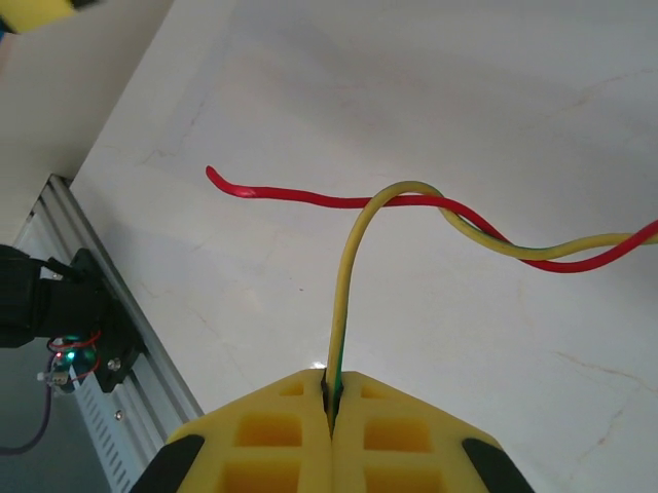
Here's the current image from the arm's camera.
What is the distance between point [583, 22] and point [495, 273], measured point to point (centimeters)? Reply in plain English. I'd say 16.7 cm.
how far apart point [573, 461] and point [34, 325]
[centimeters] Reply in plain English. roughly 44.4 cm
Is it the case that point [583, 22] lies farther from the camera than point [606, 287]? yes
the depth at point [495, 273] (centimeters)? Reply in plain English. About 24.4 cm.
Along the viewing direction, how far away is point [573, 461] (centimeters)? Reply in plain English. Around 20.1 cm.
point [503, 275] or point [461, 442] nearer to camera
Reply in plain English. point [461, 442]
